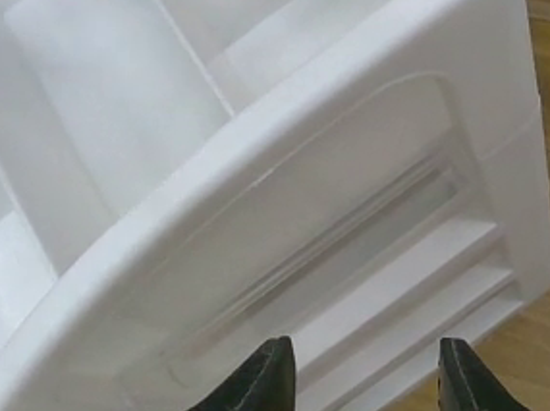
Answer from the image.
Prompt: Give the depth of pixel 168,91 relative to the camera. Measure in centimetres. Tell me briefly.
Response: Looking through the camera, pixel 168,91 is about 22.1cm away.

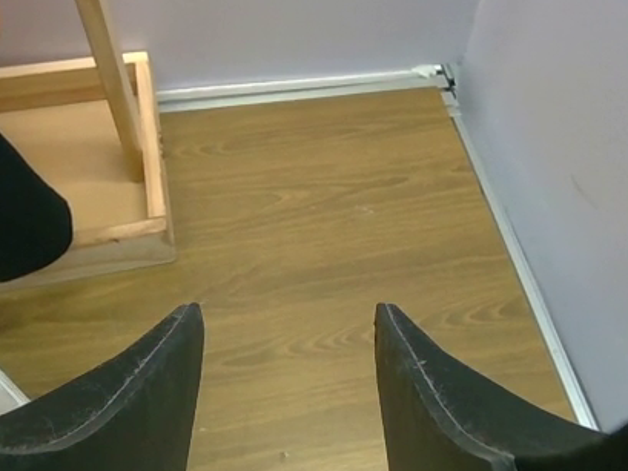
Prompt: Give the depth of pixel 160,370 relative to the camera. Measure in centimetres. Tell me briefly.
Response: Looking through the camera, pixel 160,370 is about 10.8cm away.

